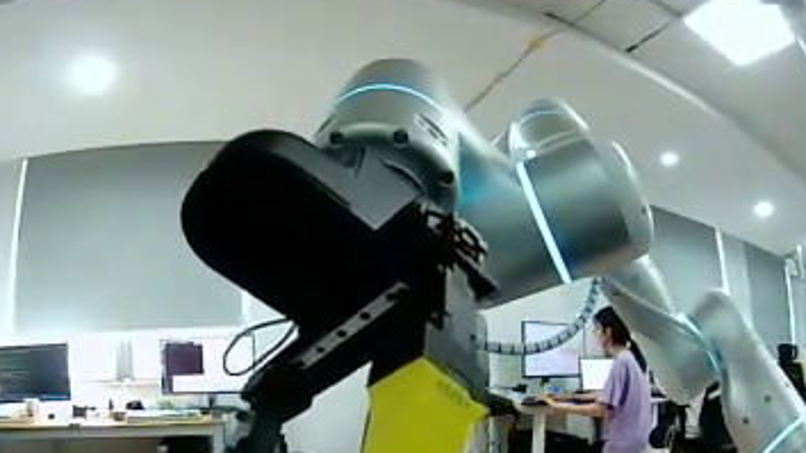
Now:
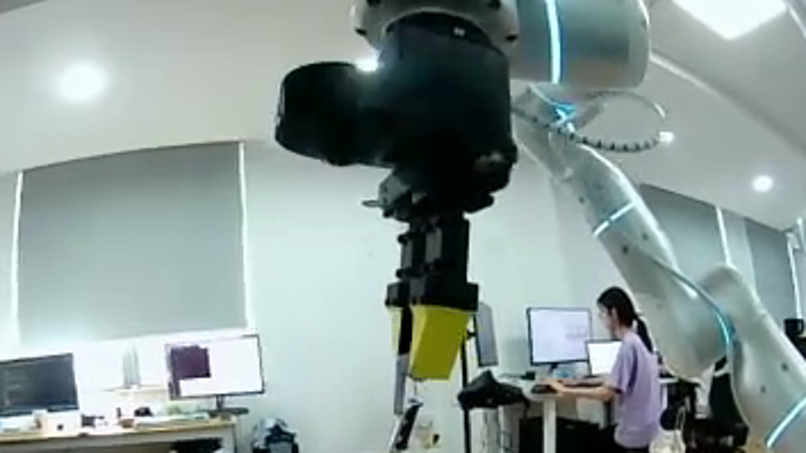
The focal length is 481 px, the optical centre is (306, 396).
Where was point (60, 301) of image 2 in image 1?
[57, 291]
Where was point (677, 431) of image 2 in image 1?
[665, 449]
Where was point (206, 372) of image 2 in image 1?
[199, 368]
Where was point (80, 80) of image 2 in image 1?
[93, 72]
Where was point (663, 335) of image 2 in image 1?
[654, 359]
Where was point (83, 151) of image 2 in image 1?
[88, 142]
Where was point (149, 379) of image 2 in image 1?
[142, 372]
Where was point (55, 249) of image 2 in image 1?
[56, 238]
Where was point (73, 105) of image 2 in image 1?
[84, 96]
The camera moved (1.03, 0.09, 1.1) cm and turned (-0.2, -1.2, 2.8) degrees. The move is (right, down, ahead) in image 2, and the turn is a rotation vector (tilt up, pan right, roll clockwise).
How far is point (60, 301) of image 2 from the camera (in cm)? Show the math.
Same point in image 1: (57, 291)
Lens distortion: too large to triangulate
Depth ≈ 263.1 cm
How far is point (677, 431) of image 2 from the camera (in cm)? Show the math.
Same point in image 1: (665, 449)
Lens distortion: too large to triangulate
Depth ≈ 176.7 cm
